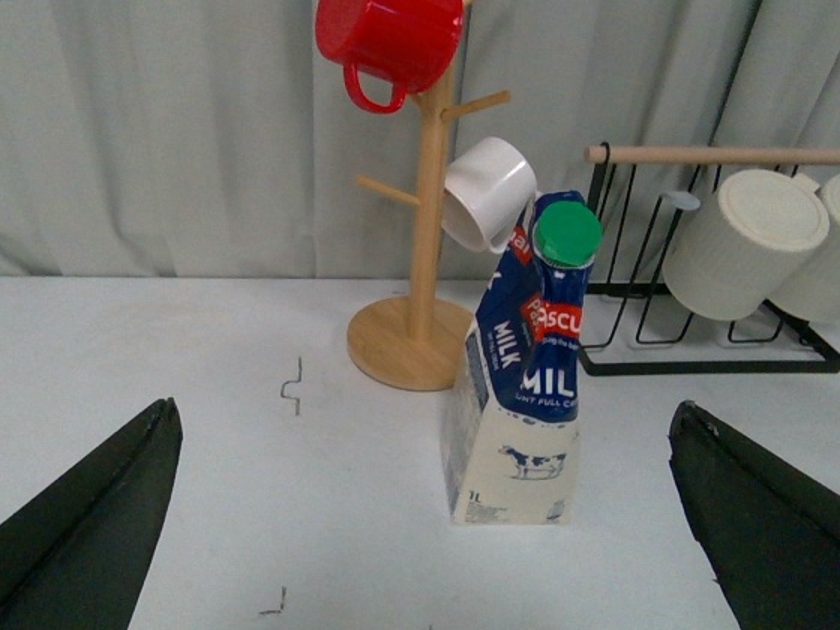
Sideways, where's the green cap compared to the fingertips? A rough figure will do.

Maybe 89 mm to the right.

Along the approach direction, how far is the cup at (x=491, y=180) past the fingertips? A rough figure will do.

The cup at (x=491, y=180): 358 mm.

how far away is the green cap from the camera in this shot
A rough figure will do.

Approximately 282 mm.

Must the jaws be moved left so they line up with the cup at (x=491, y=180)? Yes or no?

No.

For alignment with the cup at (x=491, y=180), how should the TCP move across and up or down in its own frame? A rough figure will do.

It's 92 mm to the right and 95 mm down in the gripper's frame.

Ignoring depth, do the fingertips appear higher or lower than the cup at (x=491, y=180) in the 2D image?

In the 2D image, the fingertips appear lower than the cup at (x=491, y=180).

